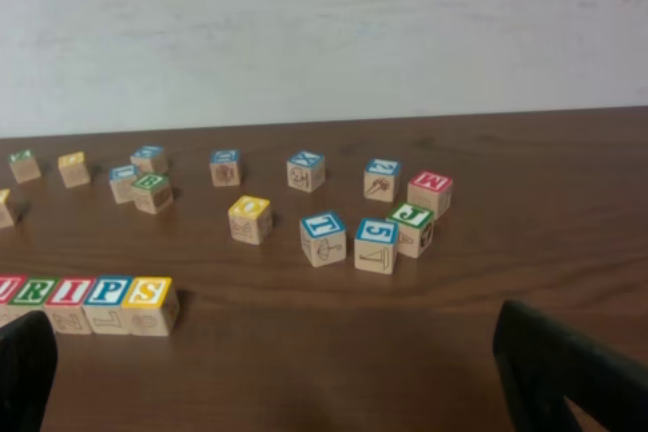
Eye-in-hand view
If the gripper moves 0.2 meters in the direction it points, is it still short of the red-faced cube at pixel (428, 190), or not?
Yes.
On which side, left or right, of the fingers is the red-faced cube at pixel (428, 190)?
Right.
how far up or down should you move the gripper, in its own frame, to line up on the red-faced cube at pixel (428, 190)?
0.091 meters down.
